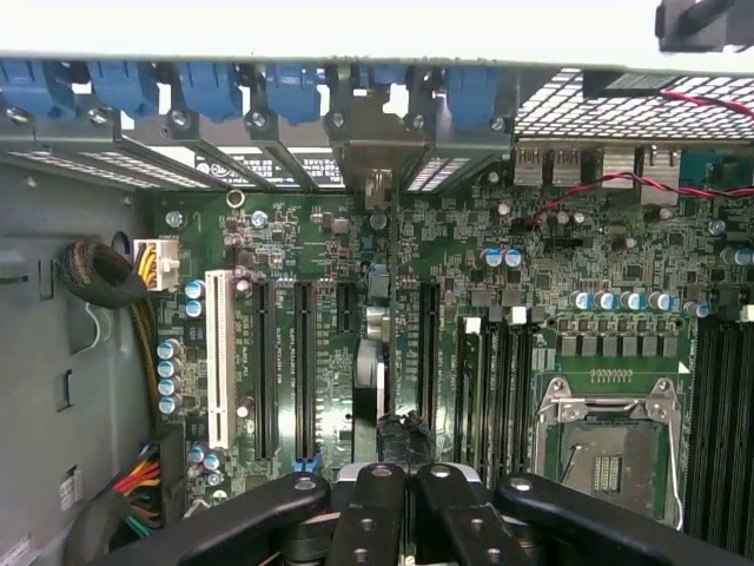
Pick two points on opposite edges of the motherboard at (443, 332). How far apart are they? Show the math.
Physical size ≈ 27.4 cm
Opposite edges: (159, 319), (697, 344)
Size in the image = √((697 - 159)² + (344 - 319)²) = 539 px
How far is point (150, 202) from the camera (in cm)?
22.5
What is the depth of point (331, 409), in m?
0.236
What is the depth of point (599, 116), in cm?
16.1
